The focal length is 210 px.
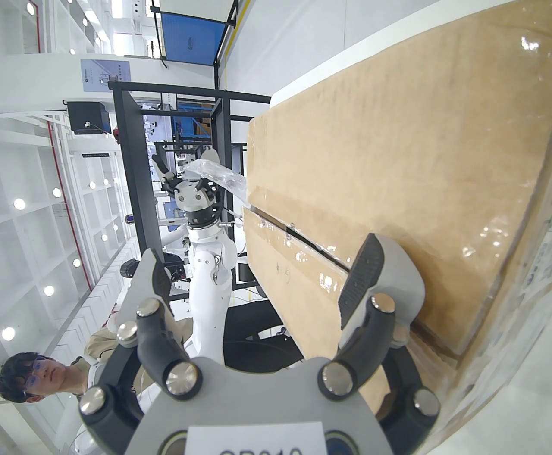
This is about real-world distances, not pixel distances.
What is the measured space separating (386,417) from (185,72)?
3813mm

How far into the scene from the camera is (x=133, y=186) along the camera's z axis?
0.669m

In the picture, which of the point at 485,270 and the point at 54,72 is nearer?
the point at 485,270

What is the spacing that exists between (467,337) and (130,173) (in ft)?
2.665

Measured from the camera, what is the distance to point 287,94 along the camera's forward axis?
511 mm

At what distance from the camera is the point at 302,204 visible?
179 millimetres

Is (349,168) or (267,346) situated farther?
(267,346)

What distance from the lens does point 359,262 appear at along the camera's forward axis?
0.303ft

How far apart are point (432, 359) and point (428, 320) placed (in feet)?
0.055

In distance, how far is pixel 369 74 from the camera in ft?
0.331

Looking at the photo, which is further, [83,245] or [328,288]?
[83,245]

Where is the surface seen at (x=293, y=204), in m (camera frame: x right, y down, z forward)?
(0.022, -0.022, 0.195)

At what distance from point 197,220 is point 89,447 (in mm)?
524

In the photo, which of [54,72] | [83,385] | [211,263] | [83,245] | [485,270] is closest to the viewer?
[485,270]

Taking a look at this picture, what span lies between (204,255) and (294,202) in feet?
1.068

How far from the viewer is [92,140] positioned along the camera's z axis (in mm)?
3628

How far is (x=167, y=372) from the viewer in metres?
0.061

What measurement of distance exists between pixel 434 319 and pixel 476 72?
9.5 centimetres

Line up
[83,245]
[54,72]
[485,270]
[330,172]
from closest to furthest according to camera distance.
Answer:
[485,270]
[330,172]
[54,72]
[83,245]

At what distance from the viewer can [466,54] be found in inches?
2.55

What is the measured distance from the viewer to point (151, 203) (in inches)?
33.73

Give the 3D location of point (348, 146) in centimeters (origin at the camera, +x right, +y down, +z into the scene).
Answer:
(4.7, -4.9, 12.2)

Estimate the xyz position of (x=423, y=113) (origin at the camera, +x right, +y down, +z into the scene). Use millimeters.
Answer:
(63, -47, 79)
